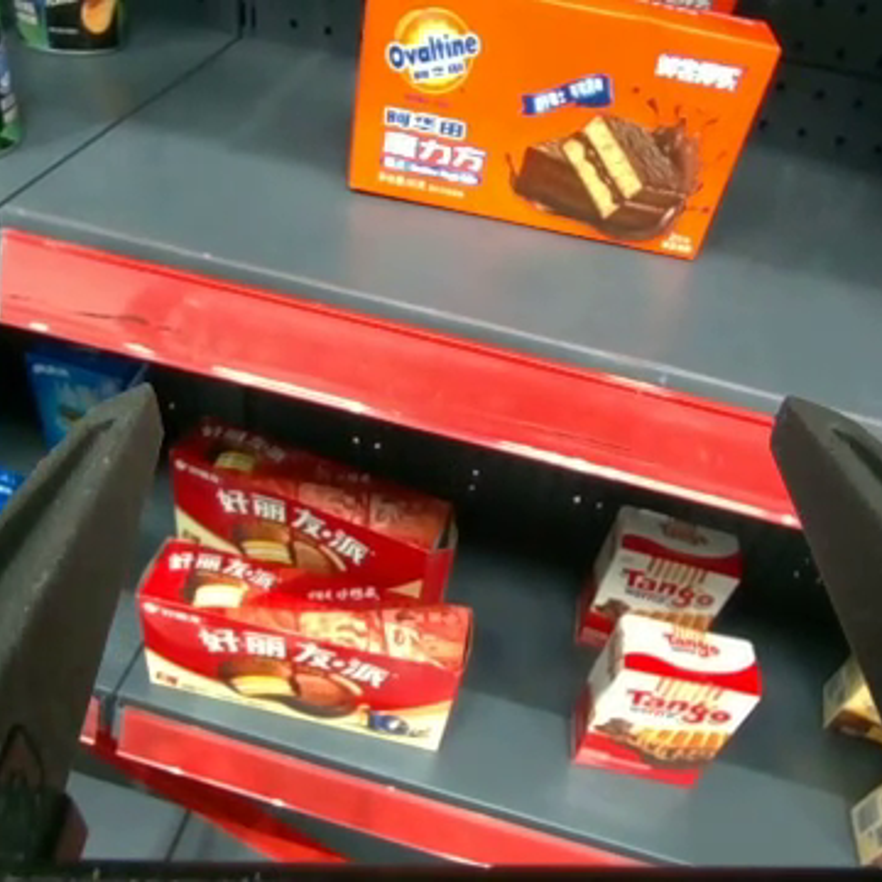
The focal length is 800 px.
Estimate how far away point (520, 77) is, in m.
0.342
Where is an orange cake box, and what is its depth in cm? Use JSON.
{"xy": [672, 694], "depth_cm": 56.2}
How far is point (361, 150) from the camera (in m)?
0.373
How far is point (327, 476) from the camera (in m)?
0.633
